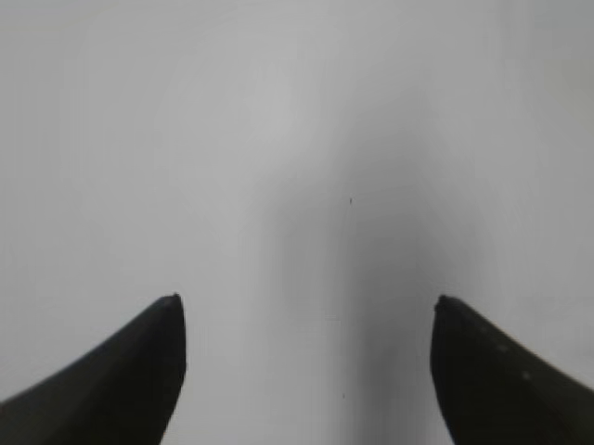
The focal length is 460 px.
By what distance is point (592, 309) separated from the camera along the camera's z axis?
0.319m

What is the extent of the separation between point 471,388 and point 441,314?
19mm

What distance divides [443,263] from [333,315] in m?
0.084

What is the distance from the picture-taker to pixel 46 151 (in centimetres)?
31.2

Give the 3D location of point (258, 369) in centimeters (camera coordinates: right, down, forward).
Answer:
(-2.8, 11.6, 32.9)

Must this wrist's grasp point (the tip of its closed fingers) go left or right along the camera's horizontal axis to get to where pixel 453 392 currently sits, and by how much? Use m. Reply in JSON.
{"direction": "right", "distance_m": 0.033}

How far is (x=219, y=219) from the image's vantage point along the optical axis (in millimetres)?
315

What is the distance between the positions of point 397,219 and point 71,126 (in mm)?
230

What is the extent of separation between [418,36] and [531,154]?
10.9cm

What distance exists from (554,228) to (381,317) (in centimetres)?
13.1

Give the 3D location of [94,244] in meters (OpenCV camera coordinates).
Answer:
(-0.141, 0.026, 0.319)

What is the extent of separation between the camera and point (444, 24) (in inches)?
11.82

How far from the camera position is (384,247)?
31.5 cm

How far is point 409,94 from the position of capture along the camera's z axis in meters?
0.305

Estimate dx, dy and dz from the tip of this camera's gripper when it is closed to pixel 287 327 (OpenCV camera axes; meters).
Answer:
(-0.009, 0.054, 0.204)

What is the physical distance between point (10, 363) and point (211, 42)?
268 millimetres

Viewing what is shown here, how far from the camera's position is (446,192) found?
311mm

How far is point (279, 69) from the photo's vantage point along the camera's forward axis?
305 mm

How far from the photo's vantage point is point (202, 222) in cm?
31.6

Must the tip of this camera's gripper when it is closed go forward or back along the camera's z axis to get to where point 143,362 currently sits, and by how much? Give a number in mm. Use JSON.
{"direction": "back", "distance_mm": 27}

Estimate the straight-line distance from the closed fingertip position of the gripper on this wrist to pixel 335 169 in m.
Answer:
0.200

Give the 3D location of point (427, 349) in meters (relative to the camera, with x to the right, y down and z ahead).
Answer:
(0.091, 0.100, 0.320)
